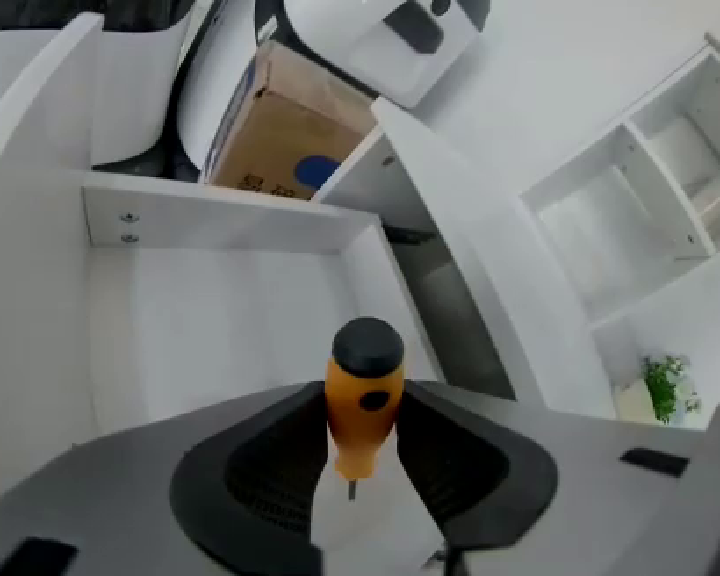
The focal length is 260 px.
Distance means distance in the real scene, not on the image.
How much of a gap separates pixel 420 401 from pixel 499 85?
0.899 meters

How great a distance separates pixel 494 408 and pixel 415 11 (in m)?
0.652

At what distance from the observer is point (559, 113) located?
19.65 inches

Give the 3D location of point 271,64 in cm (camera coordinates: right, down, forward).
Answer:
(-11.3, -27.7, 25.3)

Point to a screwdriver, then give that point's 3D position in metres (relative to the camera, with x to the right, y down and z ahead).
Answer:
(364, 404), at (0.002, 0.043, 0.095)

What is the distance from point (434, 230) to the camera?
0.471 metres

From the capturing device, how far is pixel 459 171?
246 mm

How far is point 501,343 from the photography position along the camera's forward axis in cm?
14.1

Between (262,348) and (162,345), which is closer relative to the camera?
(162,345)

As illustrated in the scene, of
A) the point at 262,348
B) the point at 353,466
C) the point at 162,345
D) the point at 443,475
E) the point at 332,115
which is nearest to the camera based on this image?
the point at 443,475

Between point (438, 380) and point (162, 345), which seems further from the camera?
point (438, 380)

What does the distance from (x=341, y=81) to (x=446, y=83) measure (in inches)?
23.31

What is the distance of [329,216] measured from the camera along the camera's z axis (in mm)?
269

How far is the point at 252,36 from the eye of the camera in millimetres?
362

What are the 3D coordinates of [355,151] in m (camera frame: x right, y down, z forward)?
(-0.005, -0.132, 0.236)

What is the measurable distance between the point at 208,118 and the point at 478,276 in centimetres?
69.3

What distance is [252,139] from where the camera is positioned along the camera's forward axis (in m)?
0.295

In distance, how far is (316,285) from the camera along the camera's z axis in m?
0.313
